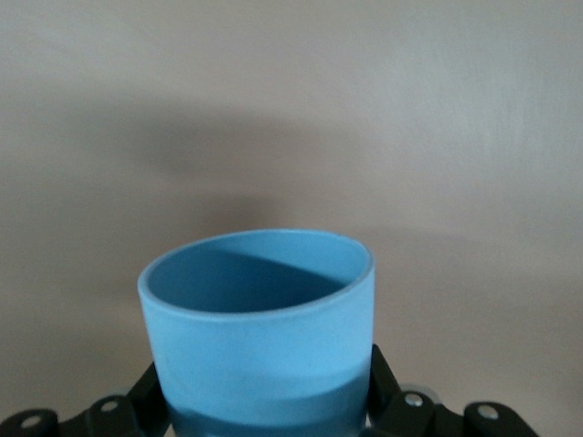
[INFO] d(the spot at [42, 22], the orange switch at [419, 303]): not in view
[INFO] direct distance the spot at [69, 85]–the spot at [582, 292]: 34.7 centimetres
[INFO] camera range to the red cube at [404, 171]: can't see any red cube
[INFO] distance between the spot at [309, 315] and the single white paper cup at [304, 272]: not found
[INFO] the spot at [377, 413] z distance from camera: 11.9 centimetres
